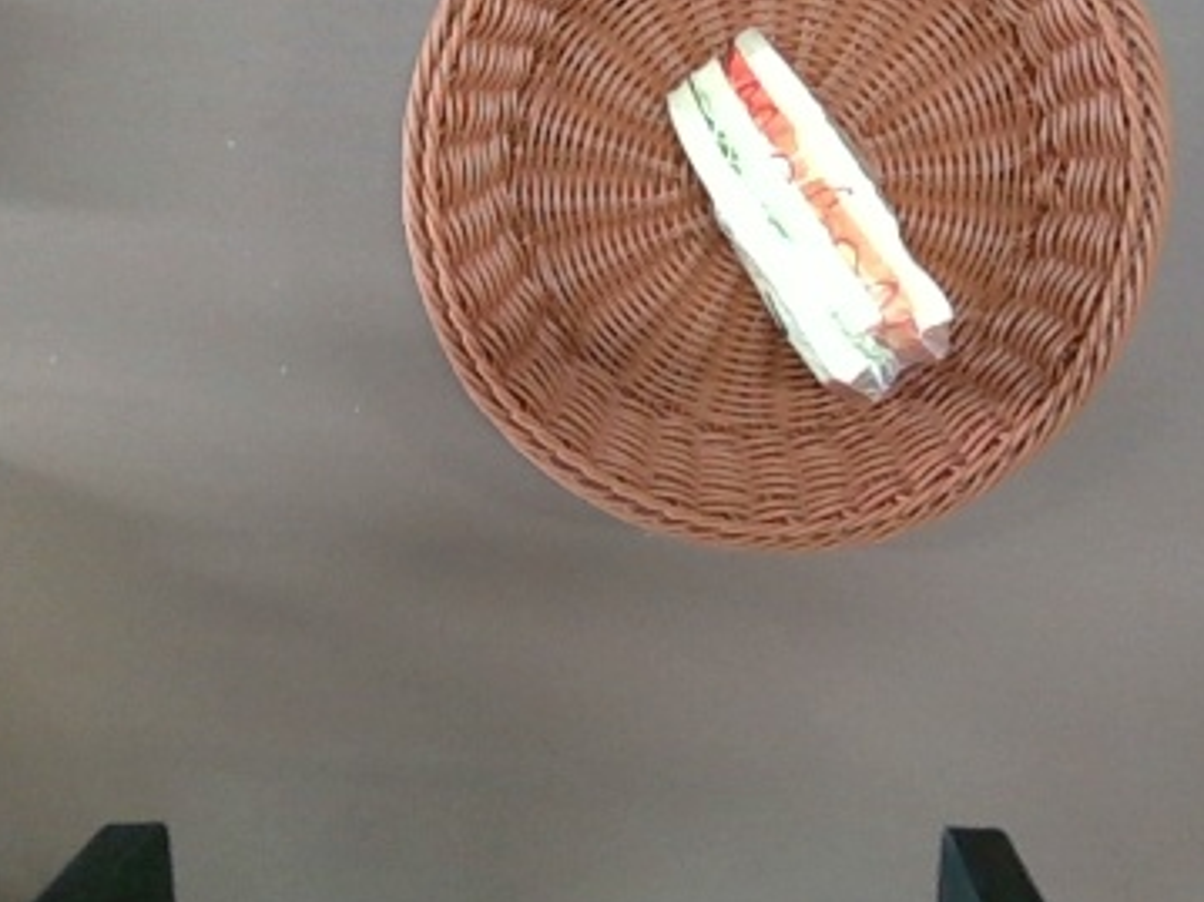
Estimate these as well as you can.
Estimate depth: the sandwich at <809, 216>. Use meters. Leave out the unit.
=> 0.461
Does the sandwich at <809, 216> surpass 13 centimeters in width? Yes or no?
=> No
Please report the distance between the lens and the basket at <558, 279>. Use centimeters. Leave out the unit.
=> 55.2
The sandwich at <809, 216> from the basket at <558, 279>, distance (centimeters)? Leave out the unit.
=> 13.3
